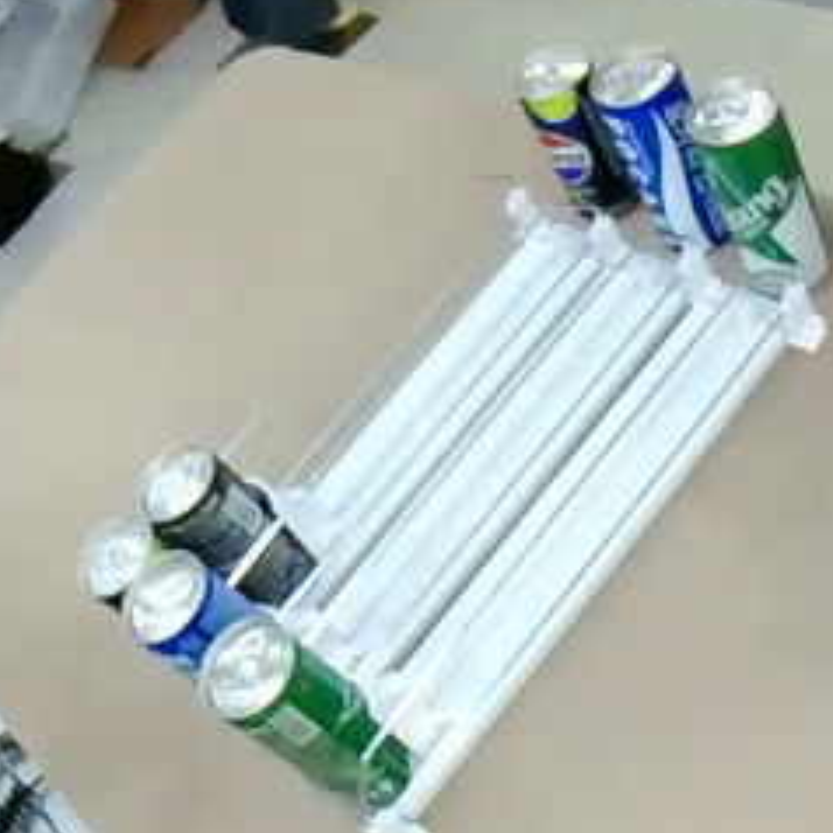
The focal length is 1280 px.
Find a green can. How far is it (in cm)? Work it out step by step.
Pixel: (264, 680)
Opposite edges: (277, 755), (341, 676)
Apparent span = sqrt((341 - 277)^2 + (755 - 676)^2) = 102 px
Actual span ≈ 4.8 cm
Distance = focal length * actual span / apparent span = 1280 * 4.8 / 102 = 60.2 cm
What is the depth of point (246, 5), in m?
2.609
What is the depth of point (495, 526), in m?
0.735
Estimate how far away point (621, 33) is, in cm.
233.1
